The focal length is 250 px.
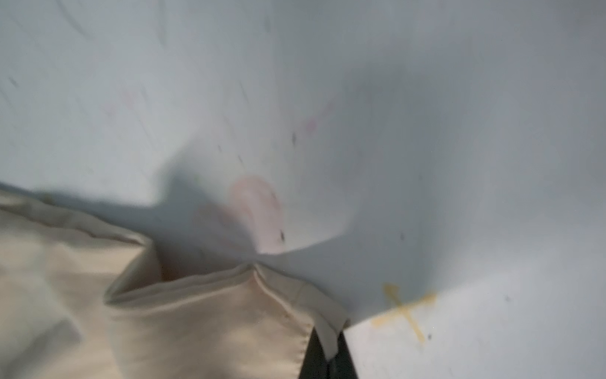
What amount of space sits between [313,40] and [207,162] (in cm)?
5.1

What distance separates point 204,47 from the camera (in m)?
0.079

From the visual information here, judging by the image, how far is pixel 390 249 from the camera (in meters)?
0.083

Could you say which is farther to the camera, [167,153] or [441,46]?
[167,153]

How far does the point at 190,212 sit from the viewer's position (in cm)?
9.8

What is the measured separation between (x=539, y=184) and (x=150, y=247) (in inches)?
5.28

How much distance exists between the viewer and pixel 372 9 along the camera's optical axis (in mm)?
65

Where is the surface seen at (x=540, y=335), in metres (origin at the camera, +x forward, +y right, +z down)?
(0.079, 0.082, 0.047)

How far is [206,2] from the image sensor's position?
75 millimetres

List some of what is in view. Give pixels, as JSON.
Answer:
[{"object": "beige shorts", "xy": [193, 327]}]

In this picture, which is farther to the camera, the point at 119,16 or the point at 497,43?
the point at 119,16

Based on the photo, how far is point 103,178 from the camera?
0.102m

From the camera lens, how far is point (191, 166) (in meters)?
0.092

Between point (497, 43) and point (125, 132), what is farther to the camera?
point (125, 132)

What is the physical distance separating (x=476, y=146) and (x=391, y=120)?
0.025 m

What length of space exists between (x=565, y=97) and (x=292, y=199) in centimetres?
8.0

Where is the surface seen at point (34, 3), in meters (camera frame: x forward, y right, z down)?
(0.088, -0.084, -0.055)

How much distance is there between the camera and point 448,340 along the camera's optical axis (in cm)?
8.8
